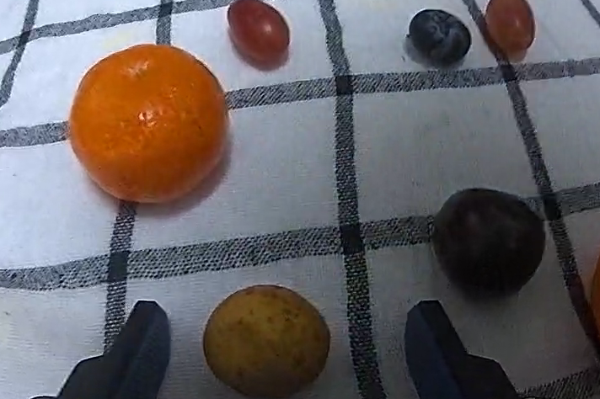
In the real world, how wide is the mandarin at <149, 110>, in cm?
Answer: approx. 4.2 centimetres
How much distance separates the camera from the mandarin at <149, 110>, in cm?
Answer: approx. 12.3 centimetres
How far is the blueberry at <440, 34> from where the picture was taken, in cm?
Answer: approx. 16.3 centimetres
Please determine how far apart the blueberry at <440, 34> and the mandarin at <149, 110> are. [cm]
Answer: approx. 9.9 centimetres
